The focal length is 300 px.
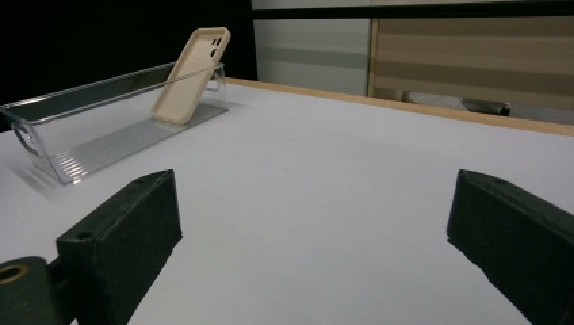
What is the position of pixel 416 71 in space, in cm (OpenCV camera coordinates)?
(61.5, -43.2, 138.6)

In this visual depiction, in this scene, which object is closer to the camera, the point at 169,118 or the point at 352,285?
the point at 352,285

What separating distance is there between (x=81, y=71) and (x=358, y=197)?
108.4 centimetres

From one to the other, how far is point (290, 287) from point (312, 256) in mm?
29

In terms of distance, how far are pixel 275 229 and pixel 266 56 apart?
1.733 m

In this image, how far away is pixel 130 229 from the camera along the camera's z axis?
6.8 centimetres

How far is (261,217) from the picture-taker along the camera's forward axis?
0.248 m

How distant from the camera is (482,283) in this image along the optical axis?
179 millimetres

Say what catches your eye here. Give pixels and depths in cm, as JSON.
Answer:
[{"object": "case", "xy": [194, 76], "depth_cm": 41.9}]

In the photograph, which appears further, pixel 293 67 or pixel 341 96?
pixel 293 67

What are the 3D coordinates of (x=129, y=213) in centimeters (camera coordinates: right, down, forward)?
(-3.6, 1.2, 6.8)

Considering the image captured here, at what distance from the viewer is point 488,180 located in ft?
0.276

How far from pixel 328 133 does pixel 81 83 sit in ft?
3.241

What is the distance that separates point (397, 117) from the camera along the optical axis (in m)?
0.410

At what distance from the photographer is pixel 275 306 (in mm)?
177

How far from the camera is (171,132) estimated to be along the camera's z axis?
0.404 metres

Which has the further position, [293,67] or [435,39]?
[293,67]

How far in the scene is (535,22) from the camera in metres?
1.065
